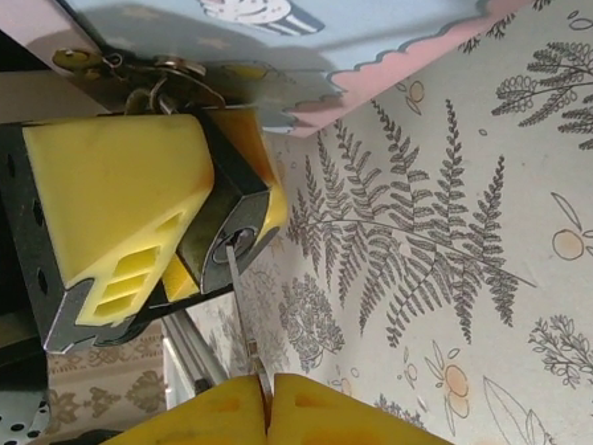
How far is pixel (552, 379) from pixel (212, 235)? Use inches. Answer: 4.1 inches
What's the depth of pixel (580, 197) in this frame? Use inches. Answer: 5.2 inches
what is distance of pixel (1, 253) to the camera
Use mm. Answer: 139 millimeters
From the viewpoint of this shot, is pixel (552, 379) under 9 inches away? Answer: yes
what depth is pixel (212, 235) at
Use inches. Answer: 4.2 inches
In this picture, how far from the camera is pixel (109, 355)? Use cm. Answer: 69.8 centimeters
